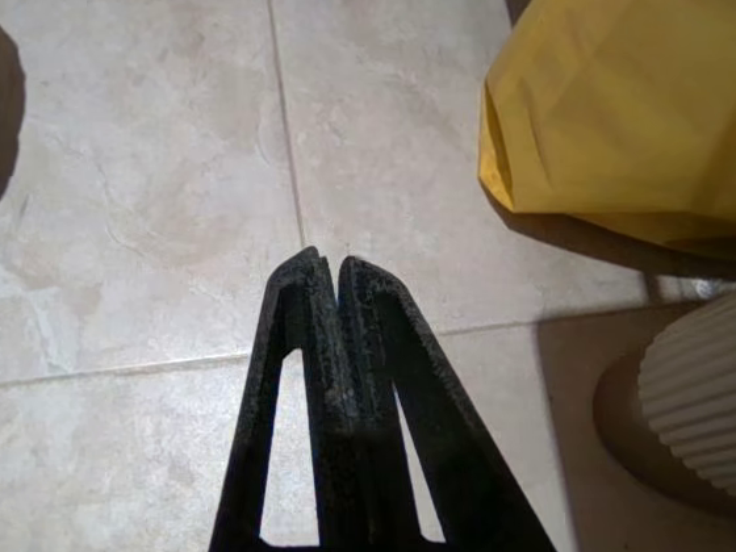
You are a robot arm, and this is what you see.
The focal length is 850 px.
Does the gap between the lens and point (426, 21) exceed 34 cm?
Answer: yes
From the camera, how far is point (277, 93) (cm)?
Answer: 74.9
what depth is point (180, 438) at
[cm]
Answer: 65.1
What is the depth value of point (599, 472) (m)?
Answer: 0.685
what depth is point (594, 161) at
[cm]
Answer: 60.6
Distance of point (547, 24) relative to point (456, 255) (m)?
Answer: 0.200
